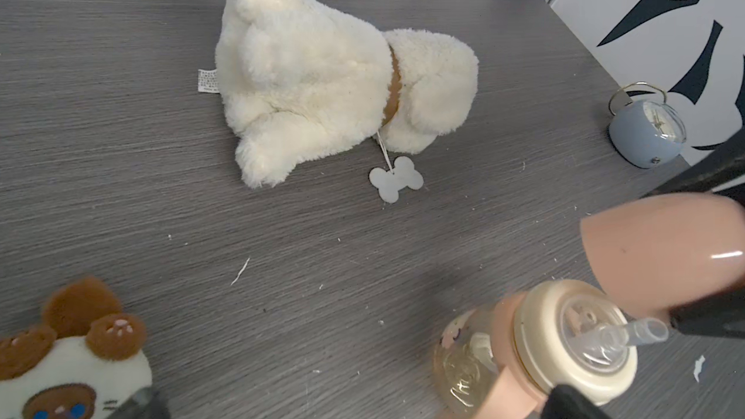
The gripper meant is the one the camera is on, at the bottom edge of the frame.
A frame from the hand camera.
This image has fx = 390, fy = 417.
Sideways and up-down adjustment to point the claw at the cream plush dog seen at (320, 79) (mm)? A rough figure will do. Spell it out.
Twenty-one millimetres left, then twenty-two millimetres up
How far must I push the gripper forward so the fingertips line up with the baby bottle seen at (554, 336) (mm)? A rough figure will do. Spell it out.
Eighty-one millimetres
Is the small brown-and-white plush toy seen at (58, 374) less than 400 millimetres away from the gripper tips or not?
Yep
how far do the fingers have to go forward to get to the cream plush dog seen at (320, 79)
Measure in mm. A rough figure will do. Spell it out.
Two hundred thirty-five millimetres
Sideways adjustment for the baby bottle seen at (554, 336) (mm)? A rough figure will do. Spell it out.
One hundred two millimetres right
